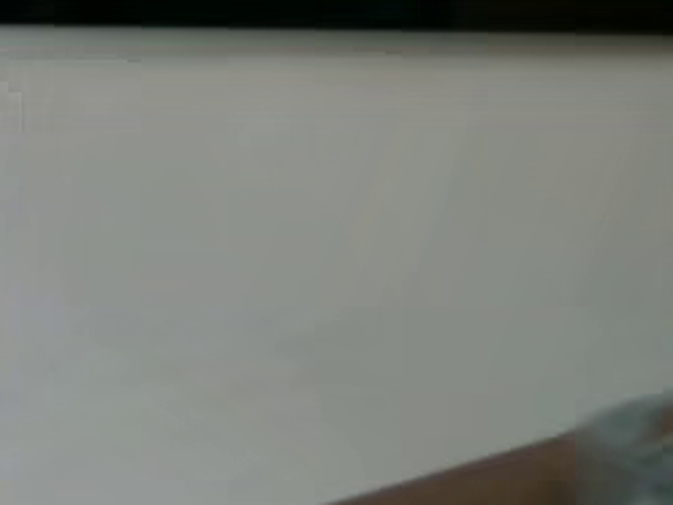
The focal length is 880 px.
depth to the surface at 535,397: 81.7 cm
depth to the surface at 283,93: 67.3 cm
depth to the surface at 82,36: 61.4 cm
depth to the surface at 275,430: 70.5 cm
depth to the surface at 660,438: 63.3 cm
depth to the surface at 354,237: 71.3 cm
